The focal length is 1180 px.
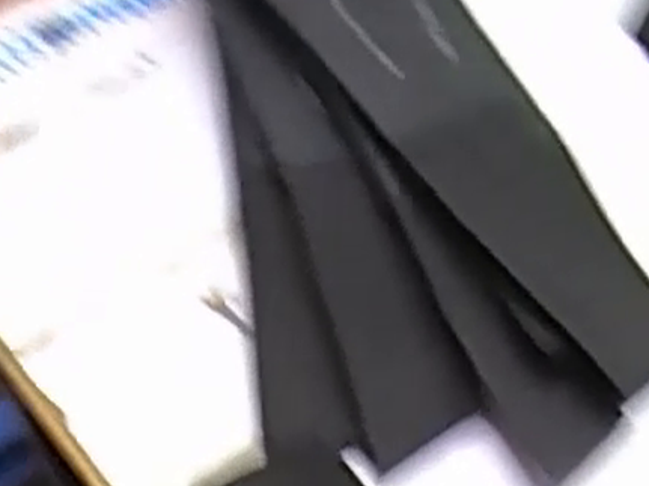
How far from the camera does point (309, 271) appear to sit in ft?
1.23

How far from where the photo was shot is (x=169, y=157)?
0.42 metres

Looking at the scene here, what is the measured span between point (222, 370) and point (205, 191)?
0.06 m

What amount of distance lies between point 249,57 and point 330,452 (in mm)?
143

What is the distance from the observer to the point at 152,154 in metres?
0.42

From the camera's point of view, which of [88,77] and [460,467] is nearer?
[460,467]

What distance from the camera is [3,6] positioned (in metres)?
0.48

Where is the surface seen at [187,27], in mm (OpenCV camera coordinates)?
(-53, -83, 457)

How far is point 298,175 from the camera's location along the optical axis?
0.39m

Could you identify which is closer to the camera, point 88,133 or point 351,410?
point 351,410

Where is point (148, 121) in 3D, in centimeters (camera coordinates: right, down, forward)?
(-6.3, -4.4, 43.0)

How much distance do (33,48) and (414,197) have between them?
0.18m

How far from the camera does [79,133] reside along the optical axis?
433 millimetres

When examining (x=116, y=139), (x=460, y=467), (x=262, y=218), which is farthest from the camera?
(x=116, y=139)

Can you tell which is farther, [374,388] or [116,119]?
[116,119]

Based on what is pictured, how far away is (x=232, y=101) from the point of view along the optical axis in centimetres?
41.5

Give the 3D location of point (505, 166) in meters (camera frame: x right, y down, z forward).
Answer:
(0.059, -0.025, 0.382)

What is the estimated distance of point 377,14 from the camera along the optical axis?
1.402ft

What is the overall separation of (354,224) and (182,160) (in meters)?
0.07

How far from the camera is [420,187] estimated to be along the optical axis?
1.221 feet

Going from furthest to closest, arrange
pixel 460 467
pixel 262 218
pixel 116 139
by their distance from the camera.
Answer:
pixel 116 139, pixel 262 218, pixel 460 467

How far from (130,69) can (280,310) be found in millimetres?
134

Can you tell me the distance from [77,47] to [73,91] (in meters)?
0.03
